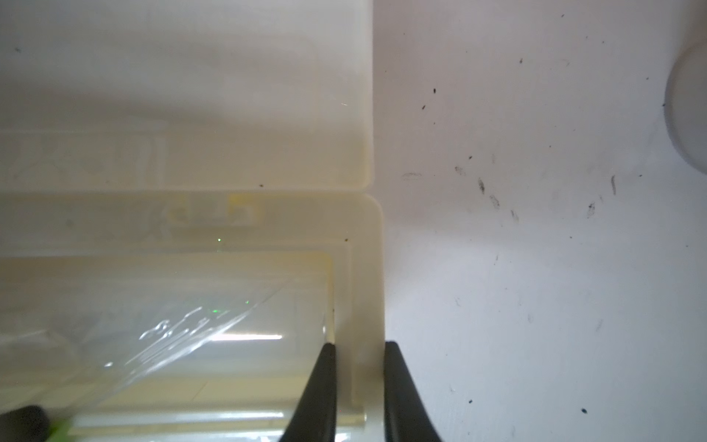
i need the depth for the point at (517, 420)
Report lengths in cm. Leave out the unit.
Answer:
17.9
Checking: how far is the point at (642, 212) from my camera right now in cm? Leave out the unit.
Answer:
18.4
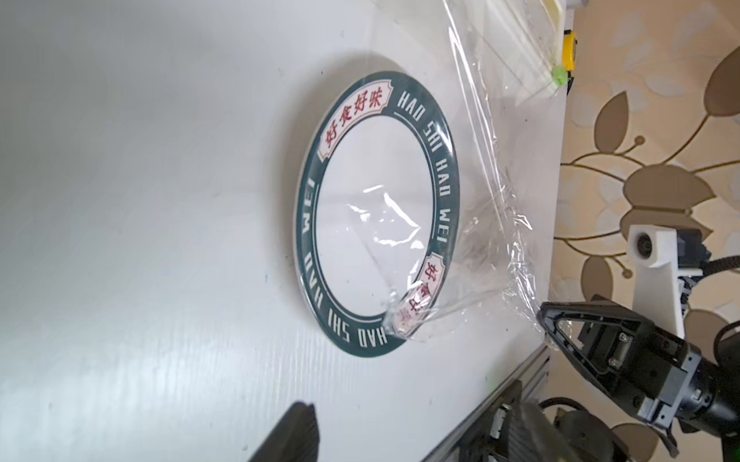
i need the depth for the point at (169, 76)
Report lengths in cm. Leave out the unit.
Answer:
16.2
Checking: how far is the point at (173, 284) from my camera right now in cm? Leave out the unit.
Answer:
17.6
